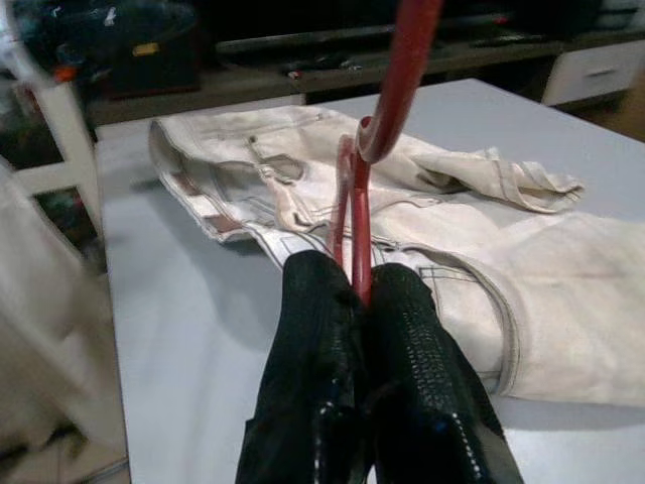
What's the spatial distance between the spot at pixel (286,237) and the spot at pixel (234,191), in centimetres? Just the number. 16.8
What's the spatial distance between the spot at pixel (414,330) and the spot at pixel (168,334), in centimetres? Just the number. 28.0
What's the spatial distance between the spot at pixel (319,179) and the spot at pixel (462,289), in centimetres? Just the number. 22.3
